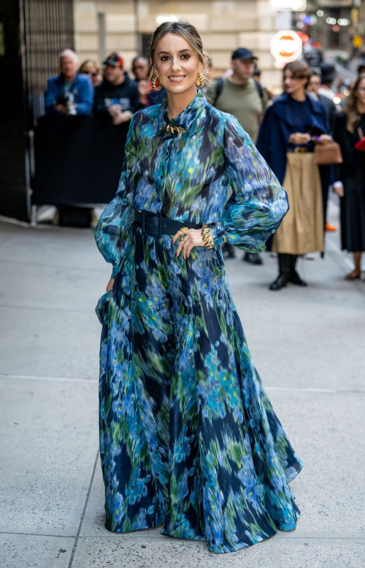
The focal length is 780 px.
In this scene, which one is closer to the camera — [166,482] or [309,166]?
[166,482]

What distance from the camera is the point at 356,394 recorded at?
488cm

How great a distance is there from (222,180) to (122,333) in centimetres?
73

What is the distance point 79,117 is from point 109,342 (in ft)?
22.5

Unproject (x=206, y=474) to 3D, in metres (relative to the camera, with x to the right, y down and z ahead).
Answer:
(0.09, 0.73, 3.00)

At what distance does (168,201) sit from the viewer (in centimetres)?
298

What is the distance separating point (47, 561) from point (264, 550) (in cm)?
85

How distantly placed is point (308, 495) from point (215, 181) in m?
1.56

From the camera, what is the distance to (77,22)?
42.0ft

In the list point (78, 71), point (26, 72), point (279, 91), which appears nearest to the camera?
point (26, 72)

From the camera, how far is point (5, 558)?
300 cm

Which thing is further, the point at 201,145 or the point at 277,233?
the point at 277,233

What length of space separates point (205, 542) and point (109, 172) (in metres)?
6.95

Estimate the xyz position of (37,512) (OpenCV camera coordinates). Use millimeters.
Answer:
(-627, 987, 3367)

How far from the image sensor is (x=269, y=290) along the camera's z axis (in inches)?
292

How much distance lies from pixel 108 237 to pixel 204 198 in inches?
17.7

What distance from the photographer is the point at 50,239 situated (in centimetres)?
915

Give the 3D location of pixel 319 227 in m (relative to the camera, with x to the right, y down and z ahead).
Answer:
(1.32, -0.55, 7.52)

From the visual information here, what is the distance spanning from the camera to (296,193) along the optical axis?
7.47 meters

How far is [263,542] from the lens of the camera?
123 inches

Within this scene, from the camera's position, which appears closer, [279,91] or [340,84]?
[279,91]

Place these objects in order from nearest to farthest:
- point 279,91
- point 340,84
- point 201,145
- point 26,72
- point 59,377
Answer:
point 201,145 < point 59,377 < point 26,72 < point 279,91 < point 340,84

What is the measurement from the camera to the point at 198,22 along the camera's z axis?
63.9ft
